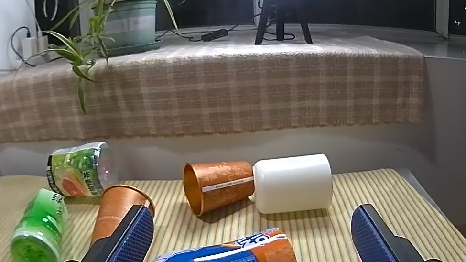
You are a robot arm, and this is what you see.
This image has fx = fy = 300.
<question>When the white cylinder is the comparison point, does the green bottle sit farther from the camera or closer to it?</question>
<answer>Closer.</answer>
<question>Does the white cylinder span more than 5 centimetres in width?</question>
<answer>Yes.</answer>
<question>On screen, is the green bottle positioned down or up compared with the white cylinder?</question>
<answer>Down.</answer>
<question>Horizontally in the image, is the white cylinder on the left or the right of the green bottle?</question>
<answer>Right.</answer>
